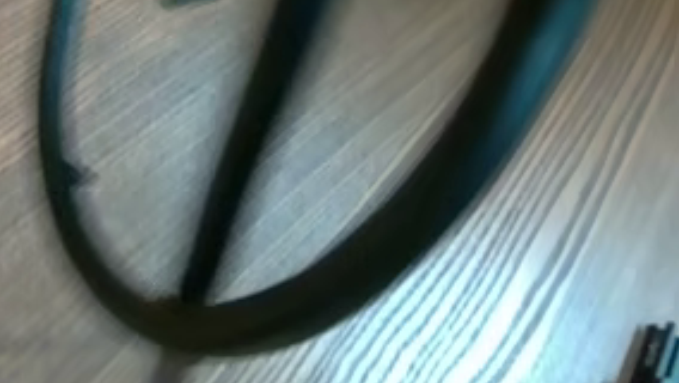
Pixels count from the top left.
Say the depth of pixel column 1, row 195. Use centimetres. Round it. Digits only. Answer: 30
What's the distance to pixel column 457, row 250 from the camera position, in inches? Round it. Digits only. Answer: 17
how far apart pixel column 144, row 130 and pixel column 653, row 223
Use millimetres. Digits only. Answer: 398
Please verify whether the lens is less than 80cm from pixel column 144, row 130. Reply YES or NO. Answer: YES
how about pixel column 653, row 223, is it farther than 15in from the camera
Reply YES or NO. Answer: YES
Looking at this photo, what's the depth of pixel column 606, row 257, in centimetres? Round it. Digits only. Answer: 53
